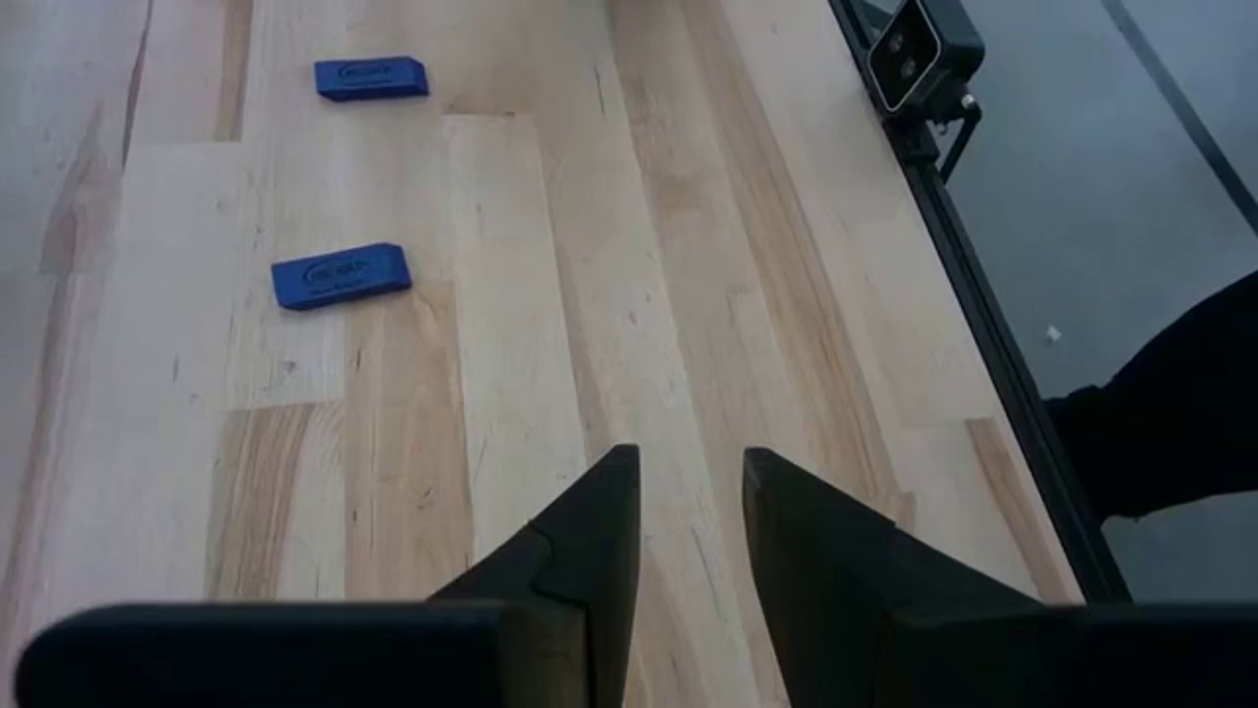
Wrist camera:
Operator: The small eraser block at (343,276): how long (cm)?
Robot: 4.9 cm, roughly.
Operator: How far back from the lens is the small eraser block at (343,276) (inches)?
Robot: The small eraser block at (343,276) sits about 9.8 in away.
